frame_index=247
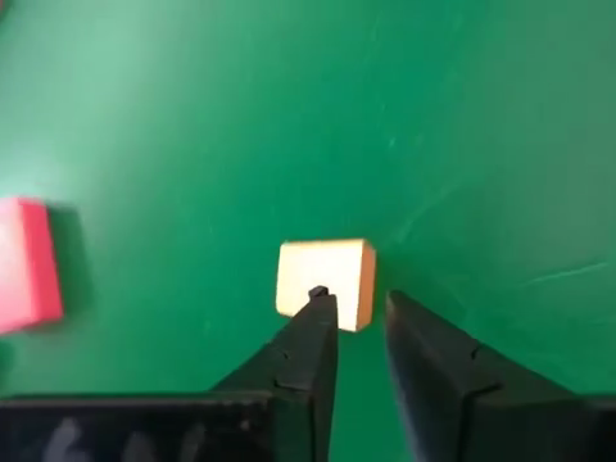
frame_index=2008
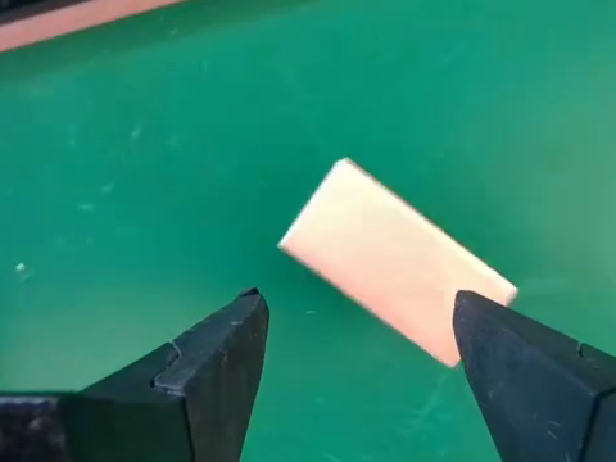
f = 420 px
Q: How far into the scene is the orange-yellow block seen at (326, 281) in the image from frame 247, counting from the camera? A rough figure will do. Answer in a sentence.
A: The depth is 16 centimetres.
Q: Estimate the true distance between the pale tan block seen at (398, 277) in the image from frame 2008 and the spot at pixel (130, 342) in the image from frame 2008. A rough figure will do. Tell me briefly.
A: Around 11 centimetres.
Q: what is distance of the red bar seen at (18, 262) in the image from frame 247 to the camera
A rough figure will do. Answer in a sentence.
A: The depth is 22 centimetres.
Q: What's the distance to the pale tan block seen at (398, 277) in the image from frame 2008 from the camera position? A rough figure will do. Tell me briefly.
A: About 12 centimetres.
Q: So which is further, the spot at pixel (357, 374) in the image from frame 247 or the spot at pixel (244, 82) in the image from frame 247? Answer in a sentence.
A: The spot at pixel (244, 82) in the image from frame 247 is the more distant one.
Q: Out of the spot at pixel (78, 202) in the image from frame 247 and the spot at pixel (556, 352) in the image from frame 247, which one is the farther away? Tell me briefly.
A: The spot at pixel (78, 202) in the image from frame 247.
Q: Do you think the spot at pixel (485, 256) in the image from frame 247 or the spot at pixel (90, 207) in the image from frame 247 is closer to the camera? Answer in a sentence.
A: The spot at pixel (485, 256) in the image from frame 247 is closer.
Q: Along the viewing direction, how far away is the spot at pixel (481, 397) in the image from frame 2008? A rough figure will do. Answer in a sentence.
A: I'd say 9 centimetres.
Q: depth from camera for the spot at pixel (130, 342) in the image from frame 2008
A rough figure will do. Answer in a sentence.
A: I'd say 16 centimetres.
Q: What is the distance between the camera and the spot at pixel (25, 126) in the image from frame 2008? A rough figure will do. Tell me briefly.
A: 16 centimetres.
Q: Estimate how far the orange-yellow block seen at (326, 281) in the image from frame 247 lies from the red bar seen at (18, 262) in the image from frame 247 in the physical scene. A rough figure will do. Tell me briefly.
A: Approximately 16 centimetres.
